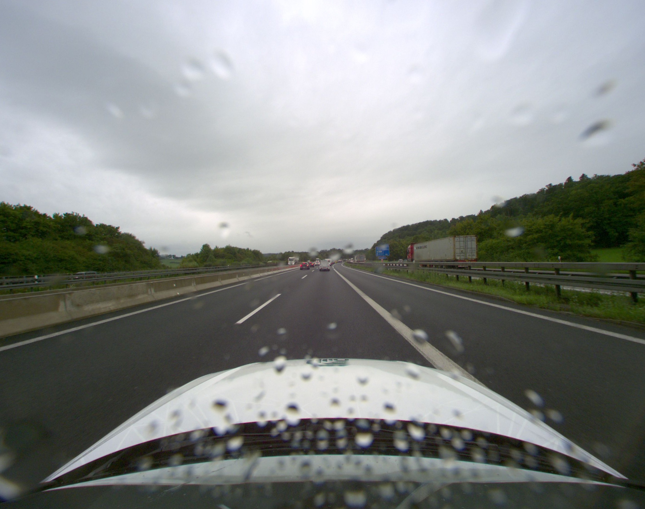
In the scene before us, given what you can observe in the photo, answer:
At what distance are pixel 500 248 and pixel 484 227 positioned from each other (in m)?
7.02

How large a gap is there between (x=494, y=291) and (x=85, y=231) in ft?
237

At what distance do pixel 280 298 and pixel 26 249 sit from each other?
52884mm

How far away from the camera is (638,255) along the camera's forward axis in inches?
816

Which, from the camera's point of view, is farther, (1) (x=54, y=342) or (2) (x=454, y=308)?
(2) (x=454, y=308)

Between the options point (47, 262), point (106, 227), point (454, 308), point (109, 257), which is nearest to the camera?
point (454, 308)

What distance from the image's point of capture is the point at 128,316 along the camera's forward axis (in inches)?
304

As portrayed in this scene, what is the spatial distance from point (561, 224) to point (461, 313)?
110ft

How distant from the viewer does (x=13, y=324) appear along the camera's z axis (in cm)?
600

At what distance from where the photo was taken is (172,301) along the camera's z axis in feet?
35.4

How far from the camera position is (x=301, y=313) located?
7.60m

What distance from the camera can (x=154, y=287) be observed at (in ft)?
36.4

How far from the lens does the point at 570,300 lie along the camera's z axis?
8.54 metres

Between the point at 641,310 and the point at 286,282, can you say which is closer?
the point at 641,310

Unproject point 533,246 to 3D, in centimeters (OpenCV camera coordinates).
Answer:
(2616, -100, 3197)

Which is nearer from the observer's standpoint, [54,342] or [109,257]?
[54,342]

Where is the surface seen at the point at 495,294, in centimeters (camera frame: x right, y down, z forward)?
(699, 161, 1039)

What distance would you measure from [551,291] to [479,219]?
40163 millimetres

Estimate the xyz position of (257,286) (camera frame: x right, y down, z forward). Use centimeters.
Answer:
(-417, 205, 1673)

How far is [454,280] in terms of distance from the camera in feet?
52.4

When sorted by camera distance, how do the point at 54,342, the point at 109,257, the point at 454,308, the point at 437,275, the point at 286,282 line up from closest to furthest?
1. the point at 54,342
2. the point at 454,308
3. the point at 437,275
4. the point at 286,282
5. the point at 109,257

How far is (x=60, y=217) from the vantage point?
5261 cm

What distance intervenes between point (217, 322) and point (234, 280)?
46.8 feet
